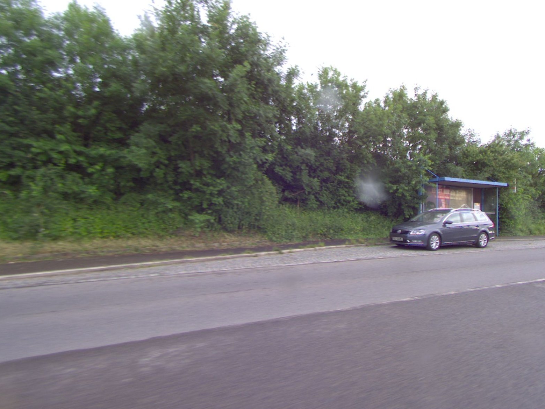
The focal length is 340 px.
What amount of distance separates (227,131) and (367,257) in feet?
21.0

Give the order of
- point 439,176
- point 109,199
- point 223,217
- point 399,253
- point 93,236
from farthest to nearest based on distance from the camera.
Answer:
1. point 439,176
2. point 223,217
3. point 109,199
4. point 93,236
5. point 399,253

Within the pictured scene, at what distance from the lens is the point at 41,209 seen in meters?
10.2

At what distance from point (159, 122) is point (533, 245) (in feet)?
46.0

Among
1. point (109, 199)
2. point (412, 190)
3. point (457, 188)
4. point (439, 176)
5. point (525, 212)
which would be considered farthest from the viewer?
point (525, 212)

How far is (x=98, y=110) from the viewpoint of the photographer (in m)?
11.9

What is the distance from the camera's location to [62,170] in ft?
36.6

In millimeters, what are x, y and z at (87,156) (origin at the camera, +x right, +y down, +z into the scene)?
(-5868, -1462, 11493)

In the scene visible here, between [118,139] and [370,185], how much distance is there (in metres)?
11.6

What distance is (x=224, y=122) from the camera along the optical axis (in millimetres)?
11120

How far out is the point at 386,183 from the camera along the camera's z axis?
678 inches

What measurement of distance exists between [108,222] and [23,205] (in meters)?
2.12

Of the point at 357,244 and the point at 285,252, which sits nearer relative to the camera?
the point at 285,252

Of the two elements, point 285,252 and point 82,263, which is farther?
point 285,252

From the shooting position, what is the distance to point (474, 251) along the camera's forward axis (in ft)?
34.4

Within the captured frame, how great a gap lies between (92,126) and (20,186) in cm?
307

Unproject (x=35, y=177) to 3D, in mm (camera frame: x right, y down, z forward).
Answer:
(-6572, -711, 10120)

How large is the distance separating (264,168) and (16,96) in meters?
9.37

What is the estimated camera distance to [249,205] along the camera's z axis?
14.0 m

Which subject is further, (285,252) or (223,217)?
(223,217)

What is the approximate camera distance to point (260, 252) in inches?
404

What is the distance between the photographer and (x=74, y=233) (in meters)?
10.4

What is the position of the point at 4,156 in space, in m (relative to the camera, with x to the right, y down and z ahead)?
(-7.52, -1.30, 10.32)
